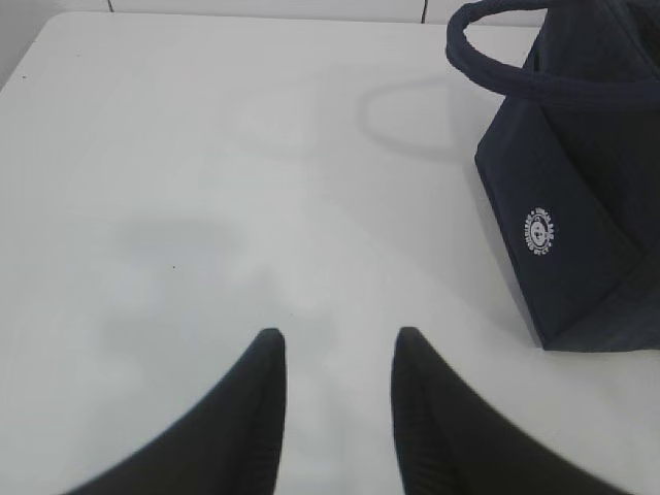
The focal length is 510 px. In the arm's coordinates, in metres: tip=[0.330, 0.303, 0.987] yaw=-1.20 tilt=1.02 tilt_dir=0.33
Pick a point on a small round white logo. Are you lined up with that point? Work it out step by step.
Small round white logo: at (541, 232)
Where the gripper would land if lowered straight down: (312, 492)
Offset right in the image ≈ 0.118 m
Offset up in the image ≈ 0.119 m
Image right, in the arm's axes = (cos(yaw), sin(yaw)) = (cos(-1.20), sin(-1.20)) = (0.362, -0.932)
Image up, in the arm's axes = (-sin(yaw), cos(yaw)) = (0.932, 0.362)
Move = offset right * image right + offset up * image up = 0.118 * (0.362, -0.932) + 0.119 * (0.932, 0.362) = (0.154, -0.067) m
Target = tip + move = (0.330, 0.303) + (0.154, -0.067) = (0.484, 0.236) m
Length of the move = sqrt(0.154^2 + (-0.067)^2) = 0.168 m
Lined up (within 0.02 m)? 0.168 >= 0.02, so no
